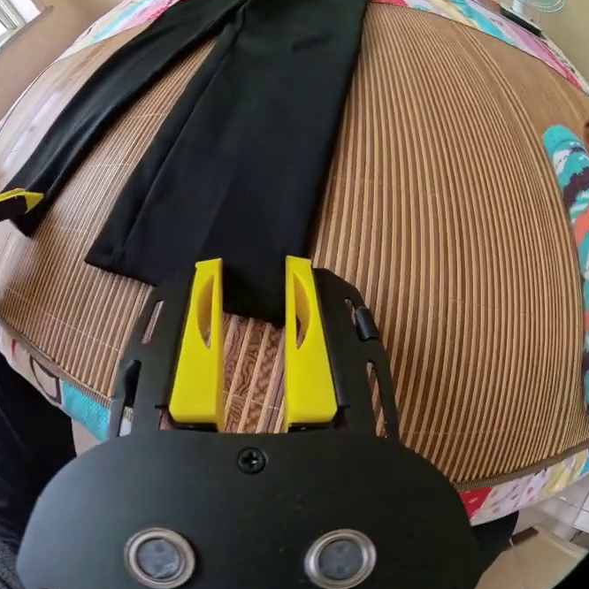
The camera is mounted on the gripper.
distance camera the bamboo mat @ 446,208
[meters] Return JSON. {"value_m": 0.152}
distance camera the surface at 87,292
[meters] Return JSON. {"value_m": 0.146}
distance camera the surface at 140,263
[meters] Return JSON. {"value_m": 0.146}
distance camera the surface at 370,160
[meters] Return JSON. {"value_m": 0.162}
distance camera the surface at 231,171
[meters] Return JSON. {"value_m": 0.161}
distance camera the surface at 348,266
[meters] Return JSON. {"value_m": 0.145}
